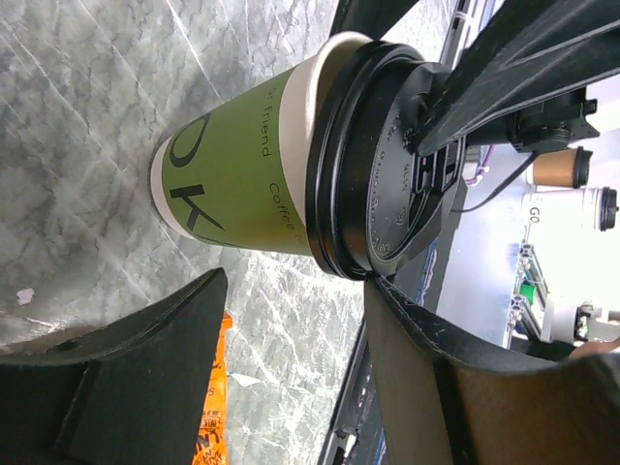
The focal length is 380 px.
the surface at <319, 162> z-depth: 109 millimeters.
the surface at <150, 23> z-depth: 187 millimeters.
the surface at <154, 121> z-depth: 192 millimeters.
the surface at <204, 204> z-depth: 156 millimeters.
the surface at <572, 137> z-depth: 396 millimeters.
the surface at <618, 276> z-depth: 879 millimeters.
